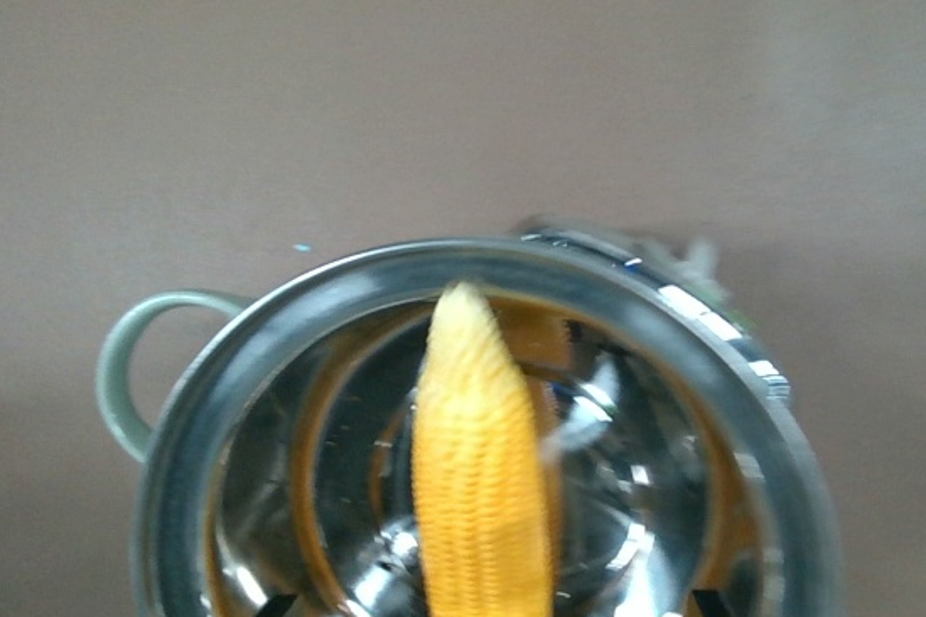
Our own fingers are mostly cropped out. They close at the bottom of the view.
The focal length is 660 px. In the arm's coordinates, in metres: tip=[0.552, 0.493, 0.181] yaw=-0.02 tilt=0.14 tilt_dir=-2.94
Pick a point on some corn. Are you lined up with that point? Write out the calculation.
Corn: pixel (478, 472)
Where the gripper would land: (543, 490)
Gap right in the picture ≈ -0.021 m
Gap up in the picture ≈ 0.012 m
Picture right, in the arm's axes = (cos(yaw), sin(yaw)) = (cos(-0.02), sin(-0.02)) = (1.000, -0.020)
Picture up, in the arm's axes = (-sin(yaw), cos(yaw)) = (0.020, 1.000)
Move = gap right * picture right + gap up * picture up = -0.021 * (1.000, -0.020) + 0.012 * (0.020, 1.000) = (-0.021, 0.012) m
New position = tip + move = (0.552, 0.493) + (-0.021, 0.012) = (0.531, 0.505) m
Length of the move = sqrt((-0.021)^2 + 0.012^2) = 0.024 m
Lined up (within 0.02 m)? 0.024 >= 0.02, so no
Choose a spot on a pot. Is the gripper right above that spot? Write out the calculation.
Pot: pixel (275, 454)
Where the gripper would land: (543, 490)
Gap right in the picture ≈ -0.107 m
Gap up in the picture ≈ 0.012 m
Picture right, in the arm's axes = (cos(yaw), sin(yaw)) = (cos(-0.02), sin(-0.02)) = (1.000, -0.020)
Picture up, in the arm's axes = (-sin(yaw), cos(yaw)) = (0.020, 1.000)
Move = gap right * picture right + gap up * picture up = -0.107 * (1.000, -0.020) + 0.012 * (0.020, 1.000) = (-0.107, 0.014) m
New position = tip + move = (0.552, 0.493) + (-0.107, 0.014) = (0.445, 0.507) m
Length of the move = sqrt((-0.107)^2 + 0.014^2) = 0.108 m
Lined up (within 0.02 m)? 0.108 >= 0.02, so no
